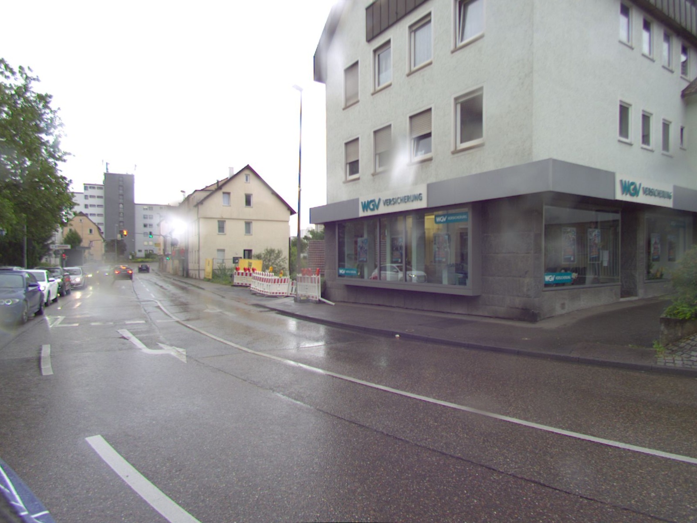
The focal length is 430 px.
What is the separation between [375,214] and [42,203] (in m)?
25.1

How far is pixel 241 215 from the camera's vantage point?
45.5m

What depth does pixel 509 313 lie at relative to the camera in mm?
10592

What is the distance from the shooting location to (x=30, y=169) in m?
27.5

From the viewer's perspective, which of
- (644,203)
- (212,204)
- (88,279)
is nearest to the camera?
(644,203)

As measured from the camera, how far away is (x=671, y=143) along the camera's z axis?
14406 millimetres

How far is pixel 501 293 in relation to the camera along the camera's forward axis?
1082 cm

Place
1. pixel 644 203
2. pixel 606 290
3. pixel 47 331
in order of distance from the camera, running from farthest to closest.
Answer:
pixel 644 203 → pixel 606 290 → pixel 47 331

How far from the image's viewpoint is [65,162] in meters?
33.0

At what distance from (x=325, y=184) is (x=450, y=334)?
1026cm

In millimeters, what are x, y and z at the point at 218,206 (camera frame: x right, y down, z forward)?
(-13280, -5480, 44454)

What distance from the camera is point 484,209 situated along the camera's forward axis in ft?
36.7

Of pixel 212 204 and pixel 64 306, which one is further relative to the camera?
pixel 212 204

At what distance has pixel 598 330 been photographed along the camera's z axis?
9.10m

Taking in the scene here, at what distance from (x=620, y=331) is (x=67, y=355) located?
1048 centimetres

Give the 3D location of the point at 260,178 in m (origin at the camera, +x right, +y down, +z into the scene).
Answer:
(-9.35, -8.57, 46.20)

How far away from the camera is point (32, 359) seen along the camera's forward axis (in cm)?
715

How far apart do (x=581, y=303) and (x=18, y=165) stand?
30.8 meters

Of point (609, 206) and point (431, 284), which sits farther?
point (431, 284)

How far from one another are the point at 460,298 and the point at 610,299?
4.09 m

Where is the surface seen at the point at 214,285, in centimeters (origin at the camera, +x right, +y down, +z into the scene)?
(-1098, 194, 3573)

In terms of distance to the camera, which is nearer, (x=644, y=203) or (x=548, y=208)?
(x=548, y=208)

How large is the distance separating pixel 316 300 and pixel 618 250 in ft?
34.4
